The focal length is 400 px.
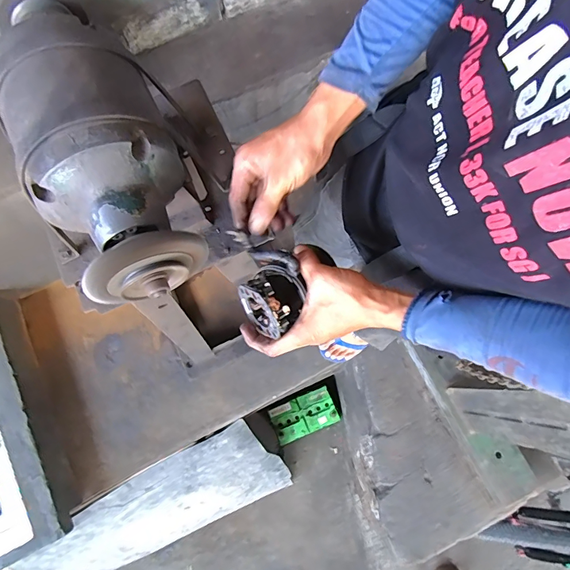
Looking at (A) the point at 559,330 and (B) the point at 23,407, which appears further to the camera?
(B) the point at 23,407

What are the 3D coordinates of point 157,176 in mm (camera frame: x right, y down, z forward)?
(-135, -115, 418)

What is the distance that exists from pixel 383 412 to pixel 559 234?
1.14 m

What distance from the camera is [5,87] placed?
0.40m

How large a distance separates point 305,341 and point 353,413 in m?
1.19

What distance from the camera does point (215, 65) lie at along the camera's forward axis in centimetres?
97.5

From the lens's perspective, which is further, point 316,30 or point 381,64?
point 316,30

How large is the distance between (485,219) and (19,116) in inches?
17.03

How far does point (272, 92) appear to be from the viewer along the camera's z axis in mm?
1006

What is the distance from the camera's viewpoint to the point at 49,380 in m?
1.31

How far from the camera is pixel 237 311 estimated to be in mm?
1313

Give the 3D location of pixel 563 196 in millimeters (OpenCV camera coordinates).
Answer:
(147, -47, 209)

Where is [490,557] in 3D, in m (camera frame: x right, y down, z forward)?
(0.923, 1.222, 1.772)

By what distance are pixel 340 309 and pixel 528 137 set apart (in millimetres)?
233

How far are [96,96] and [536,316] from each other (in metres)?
0.45

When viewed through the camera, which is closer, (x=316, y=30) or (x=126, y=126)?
(x=126, y=126)

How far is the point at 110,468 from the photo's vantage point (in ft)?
4.08

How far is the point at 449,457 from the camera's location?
1241mm

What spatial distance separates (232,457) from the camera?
4.879 ft

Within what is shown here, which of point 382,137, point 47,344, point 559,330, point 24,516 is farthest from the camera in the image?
point 47,344

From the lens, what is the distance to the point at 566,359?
12.47 inches

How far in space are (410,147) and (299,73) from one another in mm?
767

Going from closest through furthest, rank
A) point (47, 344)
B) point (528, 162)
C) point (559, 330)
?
1. point (528, 162)
2. point (559, 330)
3. point (47, 344)
